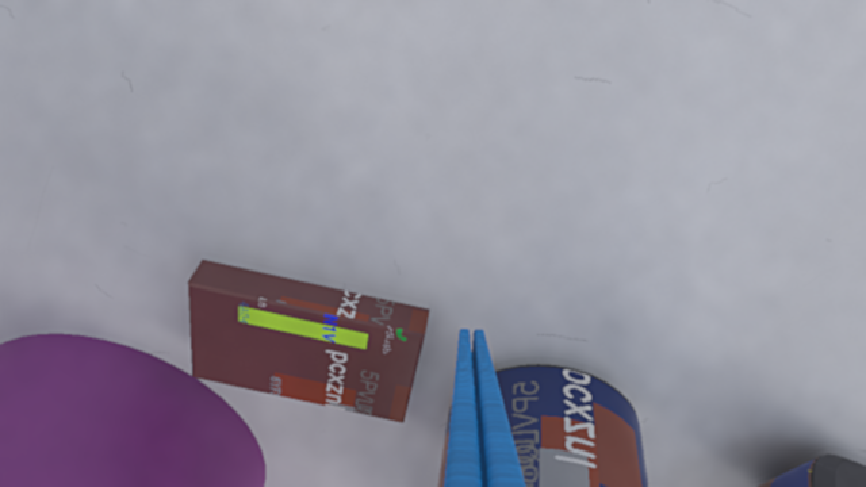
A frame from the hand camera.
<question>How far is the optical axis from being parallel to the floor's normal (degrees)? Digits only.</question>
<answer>37</answer>
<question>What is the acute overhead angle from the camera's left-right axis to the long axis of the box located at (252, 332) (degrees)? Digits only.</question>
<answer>10</answer>
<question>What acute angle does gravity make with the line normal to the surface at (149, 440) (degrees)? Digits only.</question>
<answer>86</answer>
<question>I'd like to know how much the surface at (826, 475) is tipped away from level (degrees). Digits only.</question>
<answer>69</answer>
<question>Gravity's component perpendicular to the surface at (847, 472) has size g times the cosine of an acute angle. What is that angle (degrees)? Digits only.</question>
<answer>90</answer>
